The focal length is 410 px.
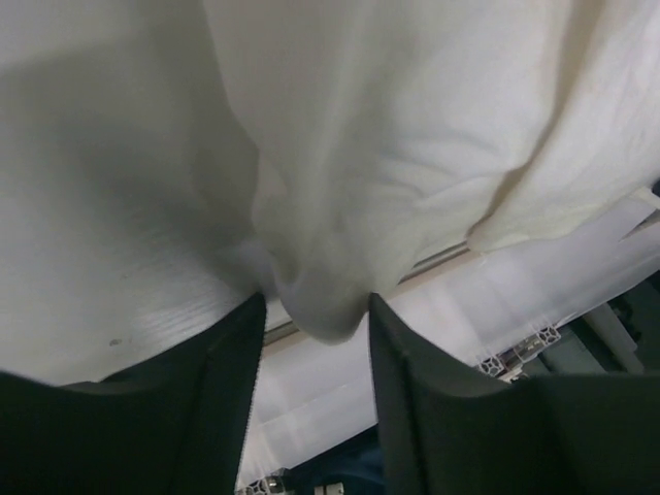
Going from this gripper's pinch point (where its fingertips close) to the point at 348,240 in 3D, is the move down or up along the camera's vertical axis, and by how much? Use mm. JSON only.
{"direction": "up", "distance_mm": 20}

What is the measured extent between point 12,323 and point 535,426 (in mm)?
118

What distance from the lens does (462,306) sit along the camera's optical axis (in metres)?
0.270

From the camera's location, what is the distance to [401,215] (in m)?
0.127

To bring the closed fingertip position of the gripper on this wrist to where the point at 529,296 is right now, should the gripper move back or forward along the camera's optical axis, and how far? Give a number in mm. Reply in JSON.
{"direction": "forward", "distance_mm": 211}

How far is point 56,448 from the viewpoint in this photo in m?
0.039

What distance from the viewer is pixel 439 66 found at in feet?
0.294

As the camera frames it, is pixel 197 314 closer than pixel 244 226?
No

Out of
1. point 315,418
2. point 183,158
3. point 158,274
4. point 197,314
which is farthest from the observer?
point 315,418

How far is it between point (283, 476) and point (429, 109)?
0.651 m

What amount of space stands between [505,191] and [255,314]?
0.100 m

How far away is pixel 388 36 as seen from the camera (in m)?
0.079

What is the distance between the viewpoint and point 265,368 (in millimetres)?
191

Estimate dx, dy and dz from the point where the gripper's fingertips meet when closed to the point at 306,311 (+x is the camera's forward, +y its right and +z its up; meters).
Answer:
(-0.011, -0.002, -0.004)

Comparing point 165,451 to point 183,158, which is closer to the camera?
point 165,451

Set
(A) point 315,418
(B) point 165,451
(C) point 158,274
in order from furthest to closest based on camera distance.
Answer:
(A) point 315,418 → (C) point 158,274 → (B) point 165,451

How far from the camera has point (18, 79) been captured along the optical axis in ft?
0.195

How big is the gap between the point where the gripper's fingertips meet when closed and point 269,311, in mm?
21

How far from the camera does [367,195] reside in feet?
0.377

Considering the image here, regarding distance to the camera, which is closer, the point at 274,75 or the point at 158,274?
the point at 274,75

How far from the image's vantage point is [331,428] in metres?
0.487

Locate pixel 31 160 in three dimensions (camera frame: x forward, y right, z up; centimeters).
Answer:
(7.0, -5.2, 1.6)

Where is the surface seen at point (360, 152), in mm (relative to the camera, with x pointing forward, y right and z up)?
(102, 8, 25)

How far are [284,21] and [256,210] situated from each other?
0.157 feet

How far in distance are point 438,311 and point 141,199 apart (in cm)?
20.0

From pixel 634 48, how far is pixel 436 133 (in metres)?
0.067

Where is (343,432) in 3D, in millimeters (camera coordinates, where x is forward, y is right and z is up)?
(567, 20, -255)
